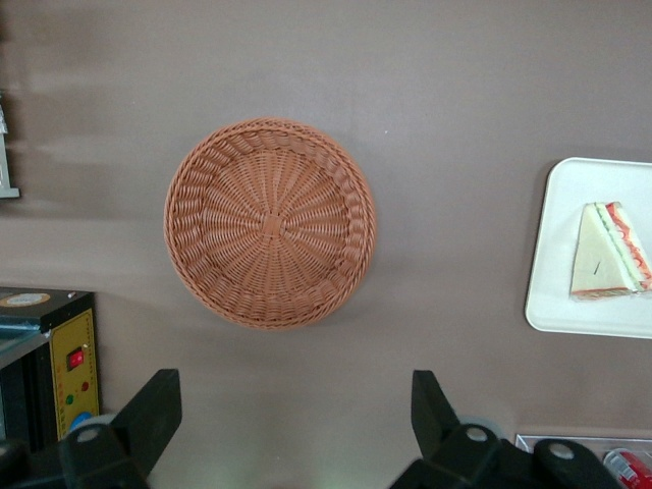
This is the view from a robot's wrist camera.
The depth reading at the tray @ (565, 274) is 60.5 centimeters.
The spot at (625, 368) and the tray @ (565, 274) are 19.4 centimeters apart.
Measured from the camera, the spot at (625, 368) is 63.6 centimeters away.
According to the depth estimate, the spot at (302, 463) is 67.4 centimeters from the camera.
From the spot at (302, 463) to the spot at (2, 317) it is 49.5 centimeters.
